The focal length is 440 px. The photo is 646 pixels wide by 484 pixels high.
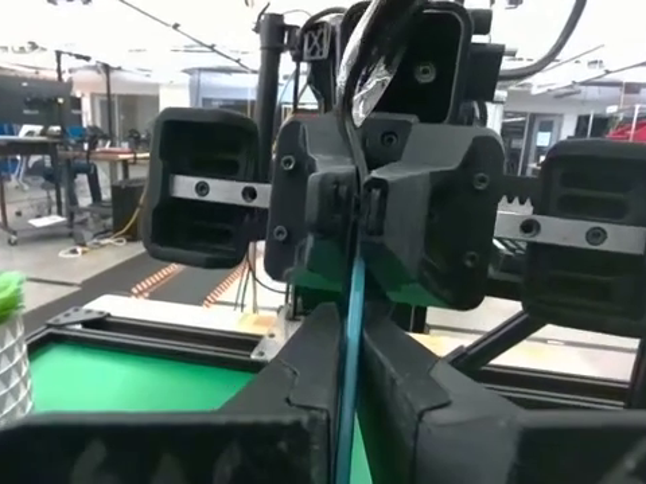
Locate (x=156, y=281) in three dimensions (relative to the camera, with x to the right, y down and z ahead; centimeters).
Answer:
(-122.6, 29.4, 315.2)

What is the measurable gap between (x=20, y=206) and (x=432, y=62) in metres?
5.27

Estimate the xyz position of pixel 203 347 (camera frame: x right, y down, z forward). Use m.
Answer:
(-0.158, 0.140, 0.567)

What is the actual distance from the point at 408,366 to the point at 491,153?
0.09m

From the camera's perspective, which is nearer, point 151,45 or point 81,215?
point 81,215

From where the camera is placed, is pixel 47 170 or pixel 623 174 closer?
pixel 623 174

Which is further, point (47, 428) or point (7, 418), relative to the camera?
point (7, 418)

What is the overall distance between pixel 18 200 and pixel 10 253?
110.6cm

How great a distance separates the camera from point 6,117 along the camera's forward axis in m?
3.71

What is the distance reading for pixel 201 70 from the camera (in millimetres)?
4973

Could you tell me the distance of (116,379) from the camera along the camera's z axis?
491mm

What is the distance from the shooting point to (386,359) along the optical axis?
0.07 metres

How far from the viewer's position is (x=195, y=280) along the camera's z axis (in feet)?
10.65

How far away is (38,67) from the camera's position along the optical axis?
15.612ft

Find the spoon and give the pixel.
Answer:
(347, 338)

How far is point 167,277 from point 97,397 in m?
2.93

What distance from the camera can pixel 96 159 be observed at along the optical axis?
4148mm

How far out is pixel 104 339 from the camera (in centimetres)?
56.1
